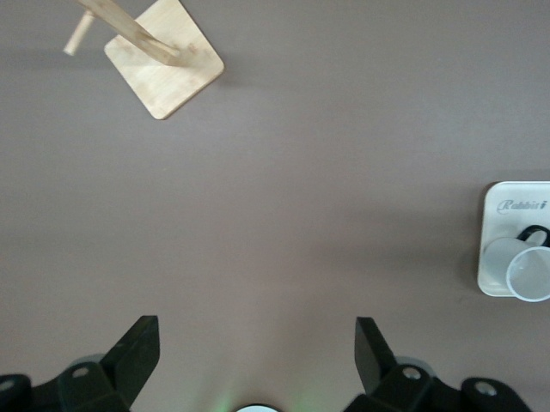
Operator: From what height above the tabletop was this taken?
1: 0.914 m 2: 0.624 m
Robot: 2
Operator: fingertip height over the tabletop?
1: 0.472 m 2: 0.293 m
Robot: 1
